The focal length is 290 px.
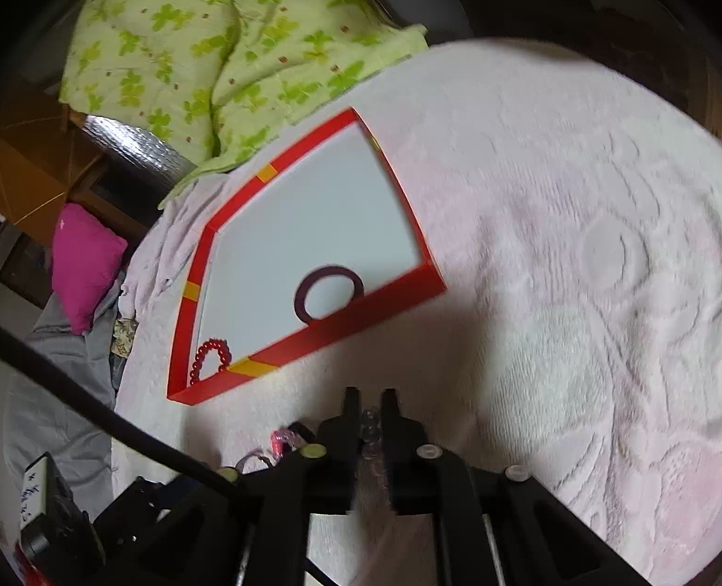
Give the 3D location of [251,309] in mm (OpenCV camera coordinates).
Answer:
(-96, 13, 239)

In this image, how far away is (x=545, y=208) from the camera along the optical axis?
14.4 centimetres

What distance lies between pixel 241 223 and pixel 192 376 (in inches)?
8.00

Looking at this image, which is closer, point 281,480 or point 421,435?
point 281,480

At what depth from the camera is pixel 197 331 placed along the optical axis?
287 mm

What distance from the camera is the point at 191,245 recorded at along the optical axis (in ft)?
1.726

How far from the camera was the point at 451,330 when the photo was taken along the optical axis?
0.143 metres

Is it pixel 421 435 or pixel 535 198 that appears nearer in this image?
pixel 421 435

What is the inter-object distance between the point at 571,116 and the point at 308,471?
0.968ft

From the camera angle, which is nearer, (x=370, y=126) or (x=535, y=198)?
(x=535, y=198)

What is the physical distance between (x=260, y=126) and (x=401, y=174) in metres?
0.538

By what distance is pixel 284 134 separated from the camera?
1.597 feet

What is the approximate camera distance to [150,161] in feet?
2.547

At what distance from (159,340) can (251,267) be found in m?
0.263

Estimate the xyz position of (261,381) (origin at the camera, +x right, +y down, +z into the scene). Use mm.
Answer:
(-75, 66, 200)

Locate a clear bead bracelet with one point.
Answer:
(369,430)

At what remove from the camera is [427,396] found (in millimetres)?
132

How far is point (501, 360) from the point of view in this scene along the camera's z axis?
121 millimetres
